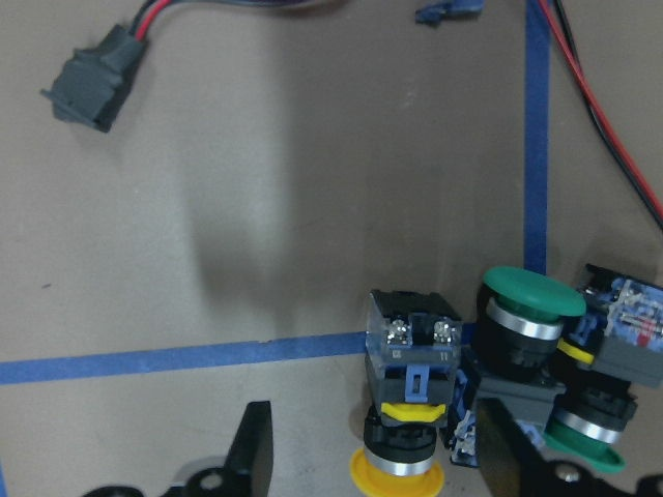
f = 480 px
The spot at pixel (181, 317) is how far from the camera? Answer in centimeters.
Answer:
Approximately 20.0 centimeters.
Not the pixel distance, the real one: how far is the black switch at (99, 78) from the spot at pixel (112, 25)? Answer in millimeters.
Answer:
Approximately 25 millimeters.
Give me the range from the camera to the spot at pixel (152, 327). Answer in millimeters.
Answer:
Approximately 200 millimeters.
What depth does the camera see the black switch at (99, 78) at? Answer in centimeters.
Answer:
Approximately 16.6 centimeters.
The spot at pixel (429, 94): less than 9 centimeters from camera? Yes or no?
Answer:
No.
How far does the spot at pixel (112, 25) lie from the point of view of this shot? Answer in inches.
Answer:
Approximately 6.9 inches.
